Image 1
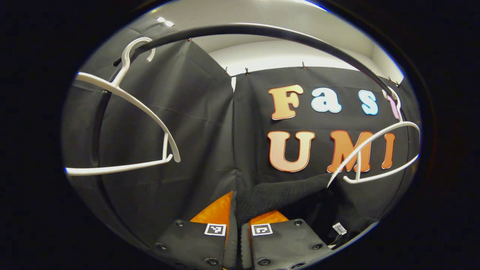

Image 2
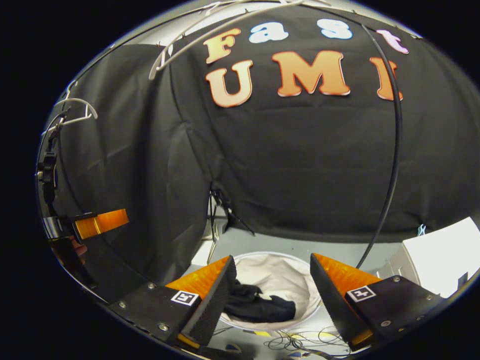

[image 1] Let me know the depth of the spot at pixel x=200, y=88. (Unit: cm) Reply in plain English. The scene depth at the spot at pixel x=200, y=88 is 68.3 centimetres.
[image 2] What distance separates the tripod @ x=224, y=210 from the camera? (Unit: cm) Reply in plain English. Measured from the camera, the tripod @ x=224, y=210 is 108.3 centimetres away.
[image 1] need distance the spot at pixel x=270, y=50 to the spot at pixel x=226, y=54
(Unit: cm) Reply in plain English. The distance of the spot at pixel x=270, y=50 from the spot at pixel x=226, y=54 is about 71.2 centimetres.
